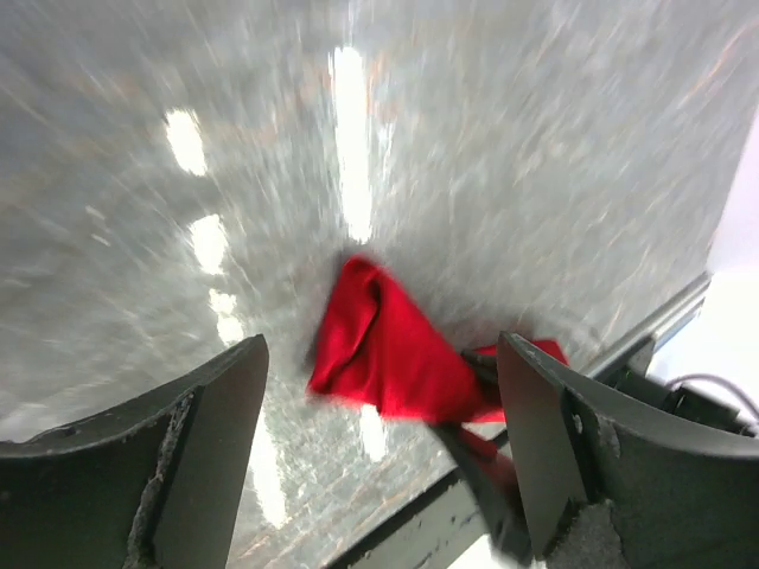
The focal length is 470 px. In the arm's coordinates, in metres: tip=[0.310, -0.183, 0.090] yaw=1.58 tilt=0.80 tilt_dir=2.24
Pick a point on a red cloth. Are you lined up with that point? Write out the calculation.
Red cloth: at (383, 358)
Where the gripper would land if lowered straight down: (266, 269)
Gap right in the image: about 0.046 m
Gap up in the image: about -0.053 m
Image right, in the arm's axes = (cos(yaw), sin(yaw)) = (cos(1.58), sin(1.58)) = (-0.009, 1.000)
Image up, in the arm's axes = (-sin(yaw), cos(yaw)) = (-1.000, -0.009)
Move = gap right * image right + gap up * image up = 0.046 * (-0.009, 1.000) + (-0.053) * (-1.000, -0.009) = (0.053, 0.046) m
Goal = tip + move = (0.310, -0.183) + (0.053, 0.046) = (0.363, -0.137) m
Length of the move = sqrt(0.053^2 + 0.046^2) = 0.070 m
Lined up (within 0.02 m)? 0.070 >= 0.02, so no
